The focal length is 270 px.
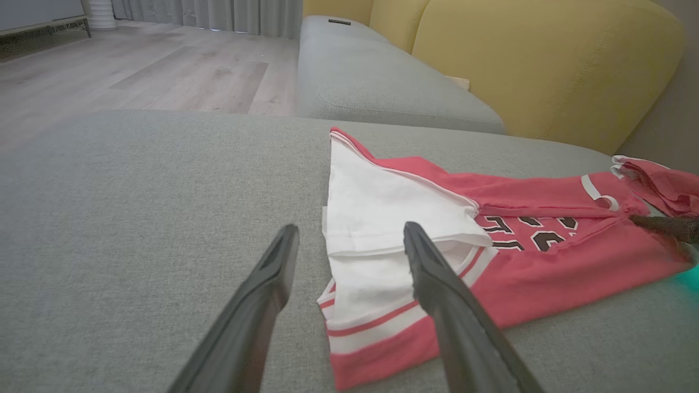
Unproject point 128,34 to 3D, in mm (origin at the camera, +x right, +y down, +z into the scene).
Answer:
(-1994, -1568, 2291)

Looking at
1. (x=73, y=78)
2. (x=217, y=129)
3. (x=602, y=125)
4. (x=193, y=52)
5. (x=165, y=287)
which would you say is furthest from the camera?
(x=193, y=52)

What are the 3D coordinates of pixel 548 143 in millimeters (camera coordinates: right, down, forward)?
(395, -127, 515)

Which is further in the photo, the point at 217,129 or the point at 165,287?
the point at 217,129

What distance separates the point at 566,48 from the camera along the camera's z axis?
24.47 inches

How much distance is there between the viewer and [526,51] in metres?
0.736

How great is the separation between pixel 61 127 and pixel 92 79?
5.247 feet

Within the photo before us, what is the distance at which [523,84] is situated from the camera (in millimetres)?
742

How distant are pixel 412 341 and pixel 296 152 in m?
0.237

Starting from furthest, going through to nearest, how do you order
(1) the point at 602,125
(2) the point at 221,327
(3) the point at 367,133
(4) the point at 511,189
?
1. (1) the point at 602,125
2. (3) the point at 367,133
3. (4) the point at 511,189
4. (2) the point at 221,327

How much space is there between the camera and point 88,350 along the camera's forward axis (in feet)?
0.460

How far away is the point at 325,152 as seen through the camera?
32.8 centimetres

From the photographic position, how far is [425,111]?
66.8 centimetres

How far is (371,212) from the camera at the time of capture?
0.222 m

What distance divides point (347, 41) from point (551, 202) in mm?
1183

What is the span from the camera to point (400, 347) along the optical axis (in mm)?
158

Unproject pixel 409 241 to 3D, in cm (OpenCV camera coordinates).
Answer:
(2.2, 1.2, 9.8)

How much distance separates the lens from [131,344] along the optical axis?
14.7 centimetres

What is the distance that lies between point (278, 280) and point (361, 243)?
0.392 ft

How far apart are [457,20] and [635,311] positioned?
125.6cm

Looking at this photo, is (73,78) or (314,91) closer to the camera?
(314,91)

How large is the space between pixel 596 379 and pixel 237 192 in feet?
1.047

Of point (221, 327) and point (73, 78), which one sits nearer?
point (221, 327)
